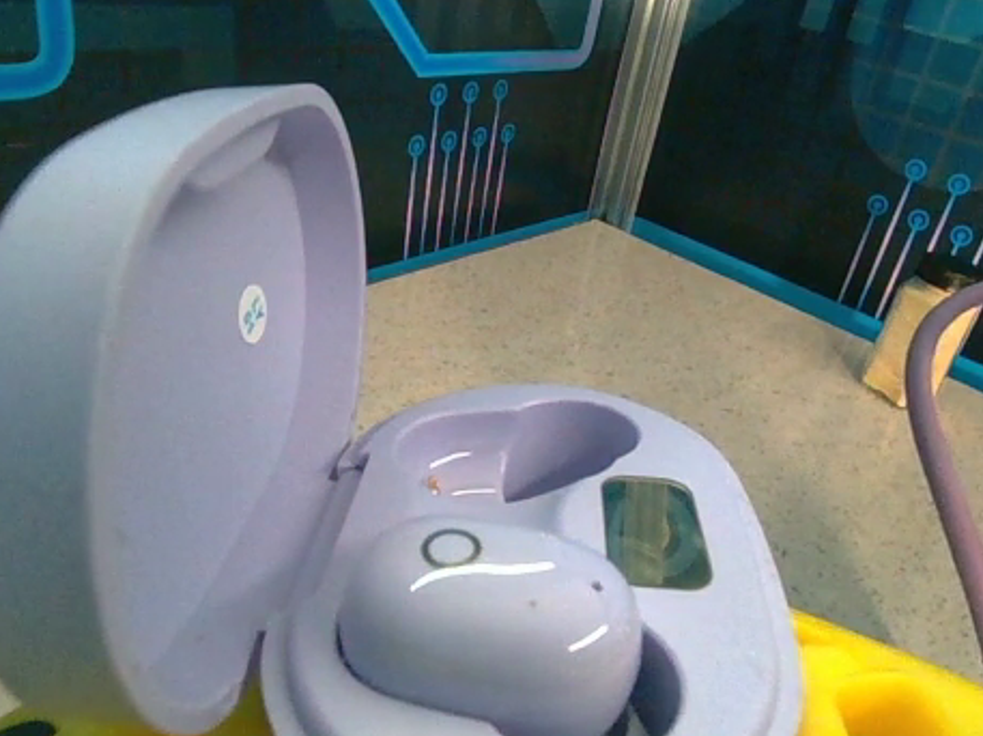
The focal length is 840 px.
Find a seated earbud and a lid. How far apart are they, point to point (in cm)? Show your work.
Seated earbud: pixel (506, 627), depth ≈ 5.2 cm
Lid: pixel (158, 349), depth ≈ 6.3 cm
Difference across the image ≈ 3.2 cm
Depth difference = 6.3 - 5.2 = 1.1 cm
Distance = sqrt(difference across the image^2 + depth difference^2) = sqrt(3.2^2 + 1.1^2) = 3.4 cm
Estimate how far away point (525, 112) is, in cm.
74.5
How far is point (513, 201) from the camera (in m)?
0.78
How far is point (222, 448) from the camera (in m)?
0.08
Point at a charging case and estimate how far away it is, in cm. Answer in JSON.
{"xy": [166, 500], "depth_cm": 6.5}
